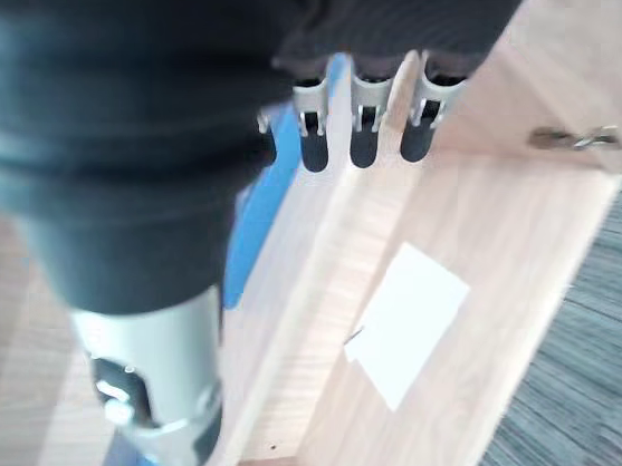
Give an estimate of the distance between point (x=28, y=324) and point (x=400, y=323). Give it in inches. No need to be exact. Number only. 21
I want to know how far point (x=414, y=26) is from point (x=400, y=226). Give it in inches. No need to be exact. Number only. 23
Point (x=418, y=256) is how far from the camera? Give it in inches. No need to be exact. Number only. 23
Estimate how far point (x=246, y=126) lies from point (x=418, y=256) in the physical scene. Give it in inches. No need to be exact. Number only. 22
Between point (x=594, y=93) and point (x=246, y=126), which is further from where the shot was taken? point (x=594, y=93)
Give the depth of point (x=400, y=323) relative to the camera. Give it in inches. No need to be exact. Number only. 23
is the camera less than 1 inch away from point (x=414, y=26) No.
